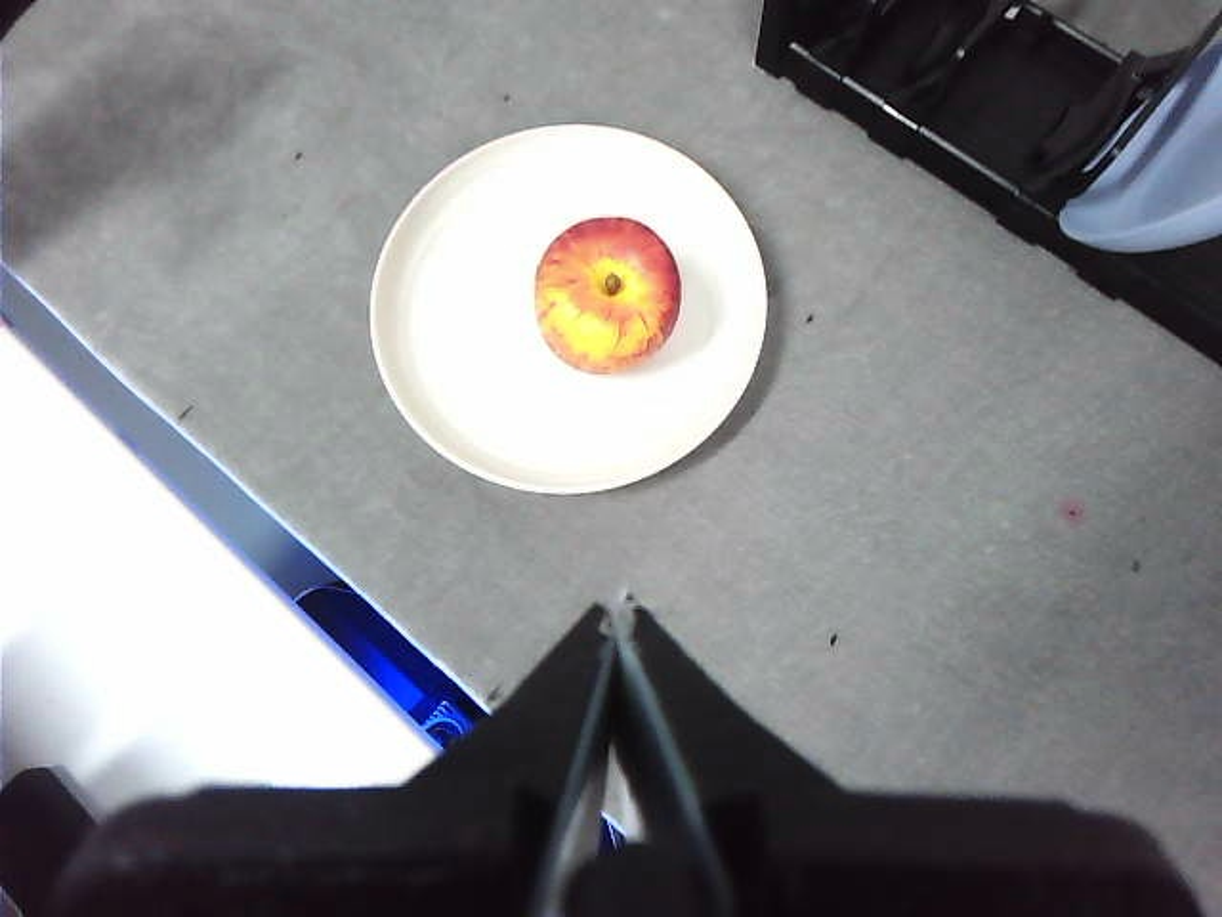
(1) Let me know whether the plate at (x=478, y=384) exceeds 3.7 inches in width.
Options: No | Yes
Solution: Yes
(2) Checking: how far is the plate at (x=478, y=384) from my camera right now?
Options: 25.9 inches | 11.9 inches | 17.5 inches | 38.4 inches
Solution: 17.5 inches
